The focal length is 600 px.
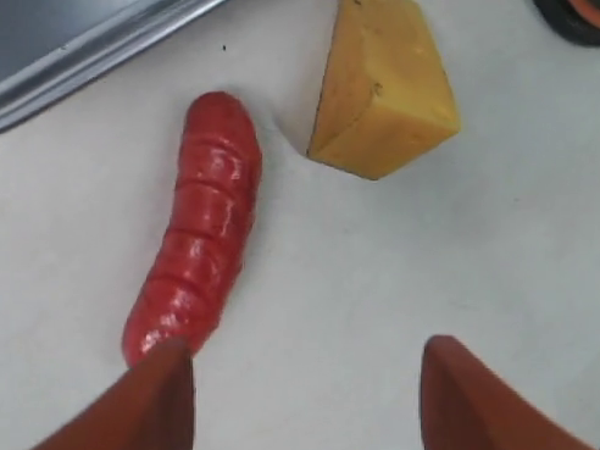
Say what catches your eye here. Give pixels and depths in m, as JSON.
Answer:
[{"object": "yellow-orange cheese", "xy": [382, 81], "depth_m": 0.190}, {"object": "red sausage", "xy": [201, 226], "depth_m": 0.185}]

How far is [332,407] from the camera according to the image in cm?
24.1

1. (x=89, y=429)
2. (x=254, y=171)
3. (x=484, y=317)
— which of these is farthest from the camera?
(x=484, y=317)

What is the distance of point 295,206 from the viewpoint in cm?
22.7

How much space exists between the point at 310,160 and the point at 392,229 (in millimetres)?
46

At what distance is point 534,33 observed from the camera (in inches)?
10.33

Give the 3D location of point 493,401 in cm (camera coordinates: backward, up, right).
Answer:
(-9.0, -2.6, 2.9)

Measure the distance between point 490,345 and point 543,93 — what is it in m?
0.114

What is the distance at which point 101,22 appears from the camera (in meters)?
0.194

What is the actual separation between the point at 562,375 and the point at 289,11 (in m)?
0.207

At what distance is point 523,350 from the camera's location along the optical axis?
0.276 meters

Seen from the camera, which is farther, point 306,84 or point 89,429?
point 306,84

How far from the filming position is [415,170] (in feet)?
0.806

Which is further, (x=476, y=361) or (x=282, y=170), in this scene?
(x=282, y=170)

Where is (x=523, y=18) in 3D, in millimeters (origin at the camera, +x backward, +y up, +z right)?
(-259, 88, 96)

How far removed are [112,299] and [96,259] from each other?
15 millimetres

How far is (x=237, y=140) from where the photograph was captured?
0.621ft

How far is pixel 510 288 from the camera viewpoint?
27.0cm
